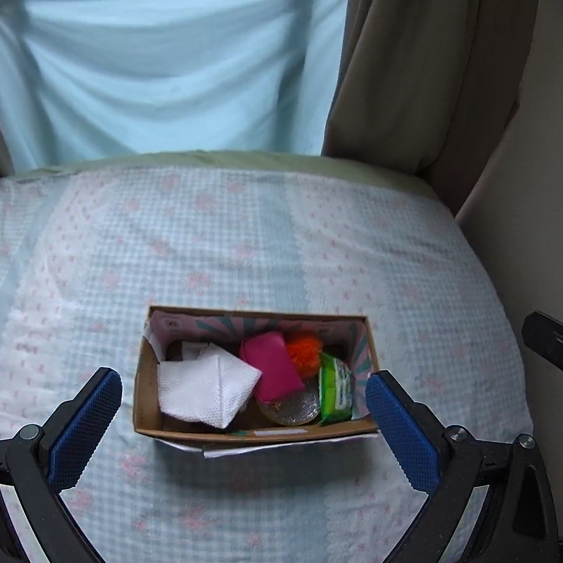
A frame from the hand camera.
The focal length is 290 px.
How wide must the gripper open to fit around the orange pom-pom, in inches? It's about 1.9 inches across.
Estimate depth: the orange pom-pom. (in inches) 15.5 inches, roughly.
